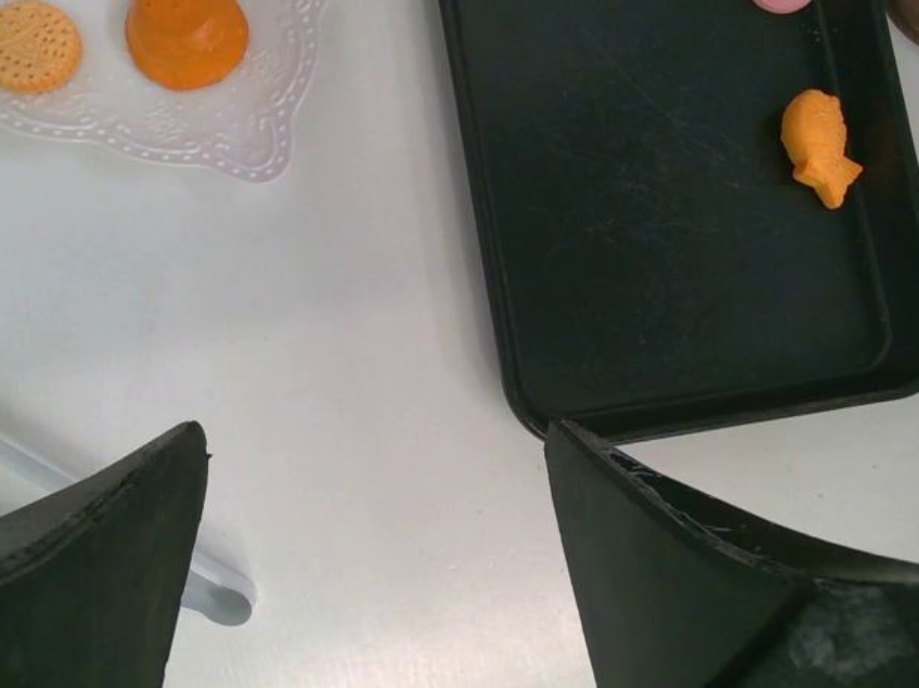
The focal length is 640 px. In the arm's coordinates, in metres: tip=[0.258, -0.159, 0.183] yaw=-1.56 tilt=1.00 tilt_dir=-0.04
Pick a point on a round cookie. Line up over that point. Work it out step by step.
Round cookie: pixel (27, 33)
Where the gripper would land: (350, 435)
Error right in the image: about -0.162 m
Error up in the image: about 0.198 m
Image right, in the arm's axes = (cos(yaw), sin(yaw)) = (cos(-1.56), sin(-1.56)) = (0.011, -1.000)
Image up, in the arm's axes = (-sin(yaw), cos(yaw)) = (1.000, 0.011)
Move = error right * image right + error up * image up = -0.162 * (0.011, -1.000) + 0.198 * (1.000, 0.011) = (0.196, 0.164) m
Target = tip + move = (0.258, -0.159) + (0.196, 0.164) = (0.454, 0.005) m
Distance to move = sqrt(0.196^2 + 0.164^2) = 0.256 m
Lined up before moving (within 0.02 m)? 0.256 >= 0.02, so no
